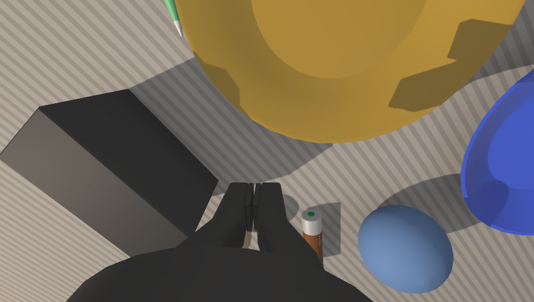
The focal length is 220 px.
(1) how far left or right do the fingers have to go to be in line with the battery
Use a full sentence.
Solution: The left/right displacement of the battery relative to the tool tip is 45 mm to the right.
(2) am i left of the ball at x=405, y=249
Solution: yes
(3) is it lined up with the box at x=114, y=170 within 36 mm or not
Solution: no
(4) How far is it from the fingertips to the surface at x=194, y=0? Use a full sentence.
Solution: The distance separating the surface at x=194, y=0 from the fingertips is 122 mm.
